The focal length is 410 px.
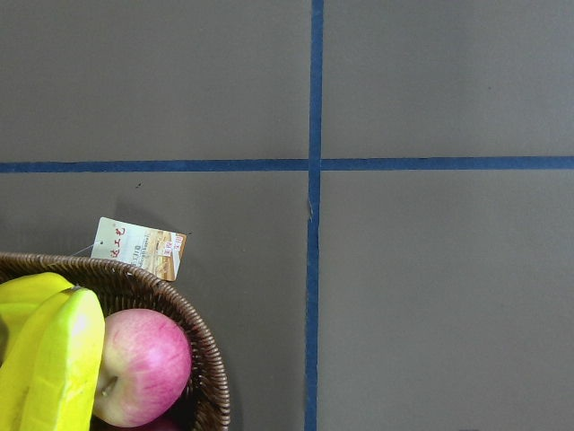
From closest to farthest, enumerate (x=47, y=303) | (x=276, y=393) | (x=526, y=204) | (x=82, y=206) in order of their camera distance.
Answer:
1. (x=47, y=303)
2. (x=526, y=204)
3. (x=276, y=393)
4. (x=82, y=206)

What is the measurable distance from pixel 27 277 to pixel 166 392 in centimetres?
15.6

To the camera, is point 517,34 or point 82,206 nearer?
point 517,34

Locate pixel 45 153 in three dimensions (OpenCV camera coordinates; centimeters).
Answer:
(-22.9, -5.7, 39.0)

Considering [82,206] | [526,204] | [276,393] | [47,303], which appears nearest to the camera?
[47,303]

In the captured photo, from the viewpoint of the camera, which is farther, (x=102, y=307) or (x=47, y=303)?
(x=102, y=307)

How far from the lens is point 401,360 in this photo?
1.107 feet

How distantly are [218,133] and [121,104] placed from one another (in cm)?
9.7

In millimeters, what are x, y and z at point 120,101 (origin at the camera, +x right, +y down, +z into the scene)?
(-154, -103, 380)

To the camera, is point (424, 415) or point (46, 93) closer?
point (424, 415)

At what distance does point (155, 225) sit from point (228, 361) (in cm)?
13.5

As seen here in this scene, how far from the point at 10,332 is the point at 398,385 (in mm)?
307

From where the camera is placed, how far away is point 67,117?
0.388 meters

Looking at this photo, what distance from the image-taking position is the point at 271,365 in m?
0.352

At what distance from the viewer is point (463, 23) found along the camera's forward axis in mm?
337

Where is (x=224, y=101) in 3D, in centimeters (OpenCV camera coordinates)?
(-5.6, -10.0, 36.5)

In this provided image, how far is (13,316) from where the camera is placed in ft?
1.017

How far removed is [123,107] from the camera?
0.379 meters

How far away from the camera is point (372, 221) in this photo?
343mm

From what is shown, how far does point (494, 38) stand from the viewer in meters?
0.333

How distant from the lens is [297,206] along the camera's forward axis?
1.158 ft

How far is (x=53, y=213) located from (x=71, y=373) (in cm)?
18.4

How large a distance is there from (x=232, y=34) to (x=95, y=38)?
132 mm
